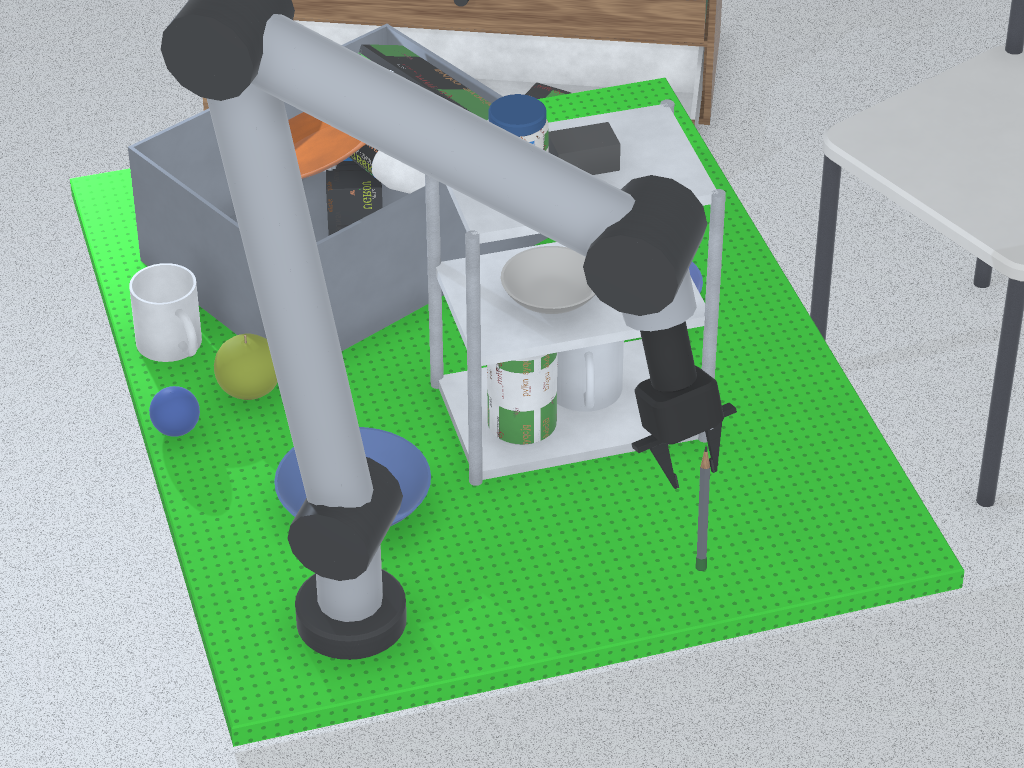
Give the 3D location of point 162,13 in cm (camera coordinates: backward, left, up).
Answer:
(-518.2, 66.2, 70.2)

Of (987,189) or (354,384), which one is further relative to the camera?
(987,189)

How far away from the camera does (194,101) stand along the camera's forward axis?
495.7 cm

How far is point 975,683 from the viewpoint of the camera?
3.849 m

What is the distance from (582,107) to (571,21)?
1209mm

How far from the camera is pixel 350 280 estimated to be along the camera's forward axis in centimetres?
316.2

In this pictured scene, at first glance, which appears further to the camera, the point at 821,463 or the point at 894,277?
the point at 894,277

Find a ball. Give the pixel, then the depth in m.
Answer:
(174,411), 3.061 m

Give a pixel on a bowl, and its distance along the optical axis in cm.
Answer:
(547, 279), 302.3 cm

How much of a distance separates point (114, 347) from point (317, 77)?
2.080 metres

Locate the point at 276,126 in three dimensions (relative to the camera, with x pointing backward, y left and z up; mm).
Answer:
(-2469, 213, 232)

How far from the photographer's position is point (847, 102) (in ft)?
16.239

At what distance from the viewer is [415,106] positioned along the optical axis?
2.417 m

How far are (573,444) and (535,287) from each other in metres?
0.188

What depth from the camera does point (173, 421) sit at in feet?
10.049

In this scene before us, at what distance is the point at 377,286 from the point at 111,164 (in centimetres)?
171.9

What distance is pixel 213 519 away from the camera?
2994mm

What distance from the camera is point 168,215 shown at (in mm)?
3237

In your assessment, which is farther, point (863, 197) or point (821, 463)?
point (863, 197)
